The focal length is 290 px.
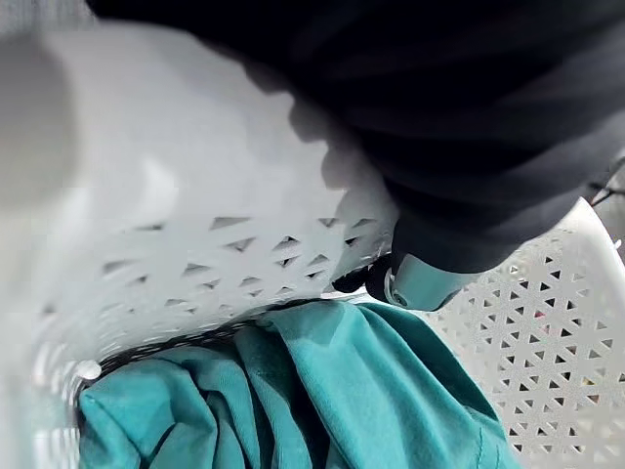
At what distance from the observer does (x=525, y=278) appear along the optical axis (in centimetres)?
17.9

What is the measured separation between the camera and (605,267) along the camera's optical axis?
0.516 feet

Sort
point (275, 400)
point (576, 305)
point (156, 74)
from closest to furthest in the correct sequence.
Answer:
1. point (156, 74)
2. point (275, 400)
3. point (576, 305)

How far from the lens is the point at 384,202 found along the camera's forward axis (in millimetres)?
72

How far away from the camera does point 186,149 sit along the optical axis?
0.048 m

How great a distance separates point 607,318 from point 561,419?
6.4 centimetres

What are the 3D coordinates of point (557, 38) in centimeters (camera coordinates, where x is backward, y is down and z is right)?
(-3.6, -2.5, 2.9)

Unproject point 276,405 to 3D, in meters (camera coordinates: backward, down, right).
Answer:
(-0.106, 0.058, -0.016)

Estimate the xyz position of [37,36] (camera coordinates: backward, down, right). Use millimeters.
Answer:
(-39, -28, -39)

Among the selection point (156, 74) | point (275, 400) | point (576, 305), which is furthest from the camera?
point (576, 305)

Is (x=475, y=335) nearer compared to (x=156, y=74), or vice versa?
(x=156, y=74)

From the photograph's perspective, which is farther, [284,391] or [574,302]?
[574,302]

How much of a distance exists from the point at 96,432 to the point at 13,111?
0.111 m

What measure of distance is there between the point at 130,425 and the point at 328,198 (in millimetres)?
114

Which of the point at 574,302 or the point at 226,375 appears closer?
the point at 226,375

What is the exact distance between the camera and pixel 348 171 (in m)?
0.061

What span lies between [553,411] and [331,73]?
0.687 ft

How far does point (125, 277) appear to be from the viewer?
6.1 cm

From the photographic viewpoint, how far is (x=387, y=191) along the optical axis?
6.9cm

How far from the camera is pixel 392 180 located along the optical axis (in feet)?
0.215

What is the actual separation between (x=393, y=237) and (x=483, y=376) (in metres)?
0.164

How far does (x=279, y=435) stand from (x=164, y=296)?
62mm

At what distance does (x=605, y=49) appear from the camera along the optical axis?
0.037 metres
